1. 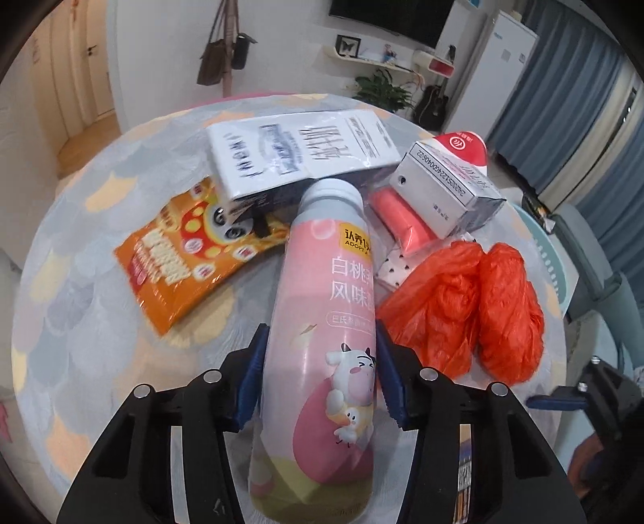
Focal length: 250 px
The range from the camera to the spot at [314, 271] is 104 millimetres.
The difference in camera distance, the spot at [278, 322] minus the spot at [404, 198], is -63 millimetres.
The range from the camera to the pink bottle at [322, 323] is 91 millimetres.
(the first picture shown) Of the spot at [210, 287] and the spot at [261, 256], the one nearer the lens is the spot at [210, 287].
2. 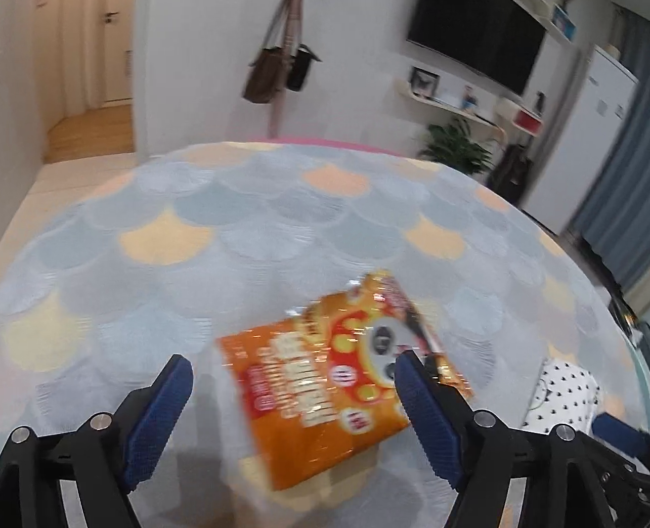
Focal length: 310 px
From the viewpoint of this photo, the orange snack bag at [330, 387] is 126 millimetres away.
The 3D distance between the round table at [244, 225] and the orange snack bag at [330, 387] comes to 120 millimetres.
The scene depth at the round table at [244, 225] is 198 millimetres.
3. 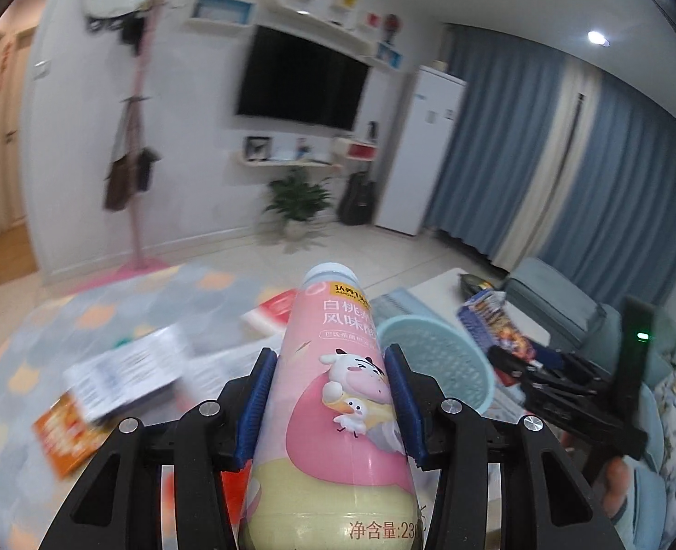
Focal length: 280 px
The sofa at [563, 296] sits 1560 millimetres from the camera.
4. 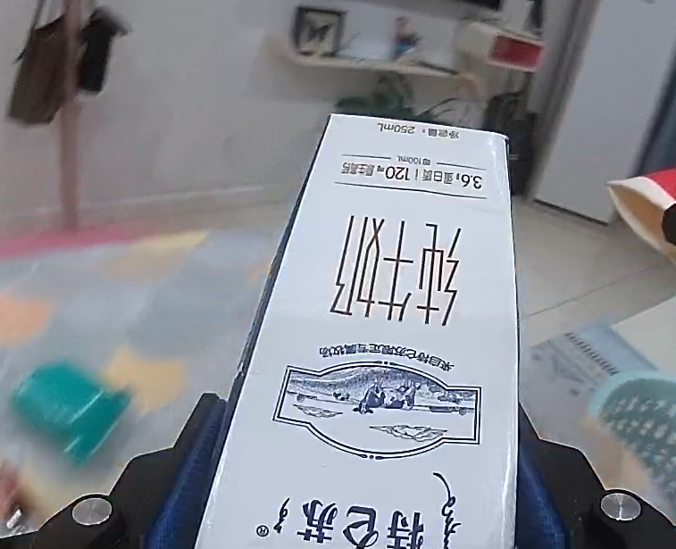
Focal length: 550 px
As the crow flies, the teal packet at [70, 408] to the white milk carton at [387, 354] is 184 millimetres.
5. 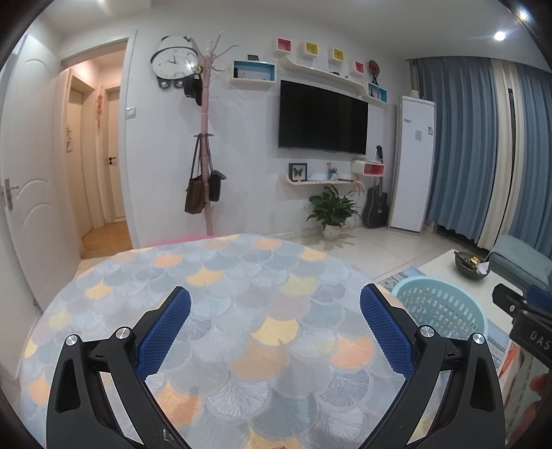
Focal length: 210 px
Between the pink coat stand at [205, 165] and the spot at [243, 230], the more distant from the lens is the spot at [243, 230].
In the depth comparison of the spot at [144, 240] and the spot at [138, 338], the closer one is the spot at [138, 338].
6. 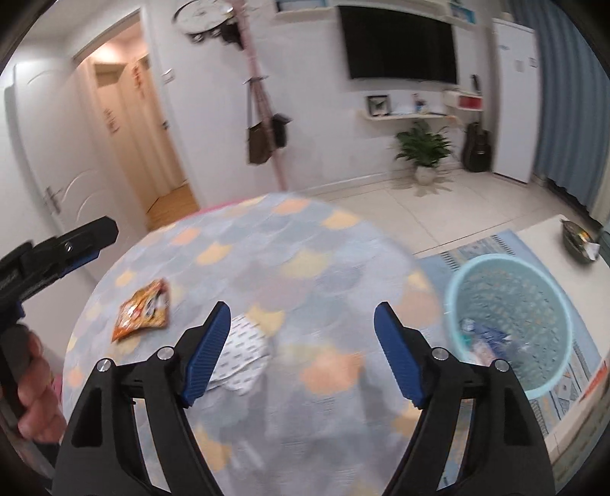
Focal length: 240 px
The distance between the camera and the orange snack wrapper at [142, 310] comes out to 265 millimetres.
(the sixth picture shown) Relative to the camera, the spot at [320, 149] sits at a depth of 1691 millimetres.
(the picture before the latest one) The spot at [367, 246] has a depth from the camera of 2041 millimetres.
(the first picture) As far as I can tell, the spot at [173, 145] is 196 millimetres from the camera.
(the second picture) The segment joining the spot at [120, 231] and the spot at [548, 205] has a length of 2879 millimetres.
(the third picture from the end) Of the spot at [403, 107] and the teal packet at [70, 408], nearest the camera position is the teal packet at [70, 408].
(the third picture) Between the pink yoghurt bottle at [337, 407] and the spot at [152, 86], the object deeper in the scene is the spot at [152, 86].
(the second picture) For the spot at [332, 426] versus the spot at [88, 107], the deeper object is the spot at [88, 107].
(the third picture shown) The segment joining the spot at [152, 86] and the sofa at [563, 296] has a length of 2922 millimetres.
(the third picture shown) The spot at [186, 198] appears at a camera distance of 1582 millimetres.
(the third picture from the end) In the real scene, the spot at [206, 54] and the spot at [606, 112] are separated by 1852 millimetres, point to point.
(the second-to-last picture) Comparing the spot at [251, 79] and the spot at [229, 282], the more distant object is the spot at [251, 79].
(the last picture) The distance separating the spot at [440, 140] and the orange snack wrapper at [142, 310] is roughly 2027 millimetres.
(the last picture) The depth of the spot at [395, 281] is 239 millimetres.
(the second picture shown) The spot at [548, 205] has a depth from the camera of 2129 millimetres.
